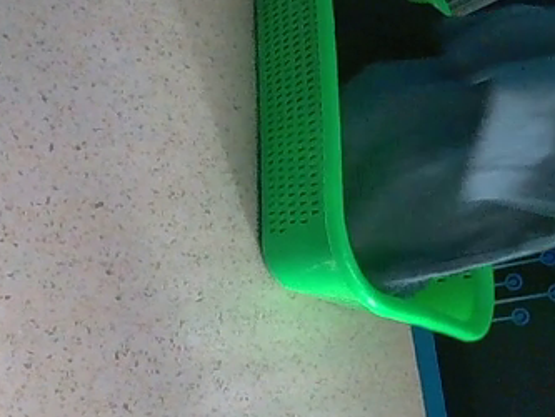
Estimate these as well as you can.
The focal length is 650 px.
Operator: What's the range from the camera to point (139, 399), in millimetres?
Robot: 392 millimetres
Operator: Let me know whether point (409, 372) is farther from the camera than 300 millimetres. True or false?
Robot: True
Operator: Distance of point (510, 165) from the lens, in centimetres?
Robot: 41.8 centimetres
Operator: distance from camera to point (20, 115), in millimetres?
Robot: 378 millimetres
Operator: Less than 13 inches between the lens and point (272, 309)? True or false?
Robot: False
